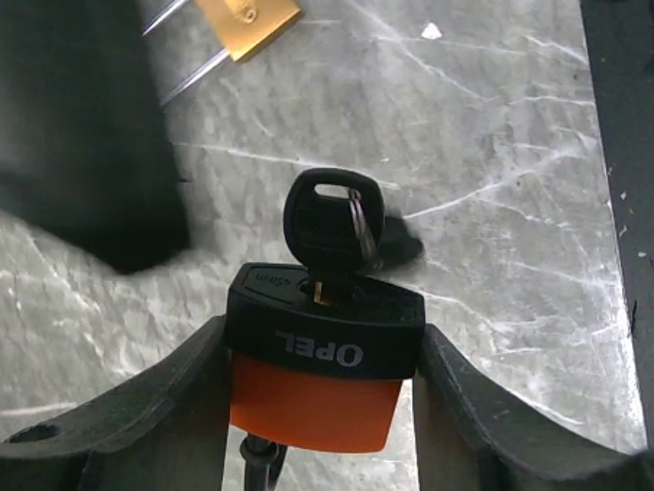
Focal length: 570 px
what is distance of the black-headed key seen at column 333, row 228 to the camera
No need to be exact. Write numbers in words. One hundred twenty-eight millimetres
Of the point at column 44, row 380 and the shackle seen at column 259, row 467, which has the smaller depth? The shackle seen at column 259, row 467
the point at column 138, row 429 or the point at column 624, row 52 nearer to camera The point at column 138, row 429
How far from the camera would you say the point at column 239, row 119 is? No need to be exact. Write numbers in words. Three hundred twenty-five millimetres
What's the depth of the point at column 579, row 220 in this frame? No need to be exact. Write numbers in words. Two hundred seventy-seven millimetres
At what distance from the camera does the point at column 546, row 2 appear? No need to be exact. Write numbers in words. Two hundred seventy-seven millimetres
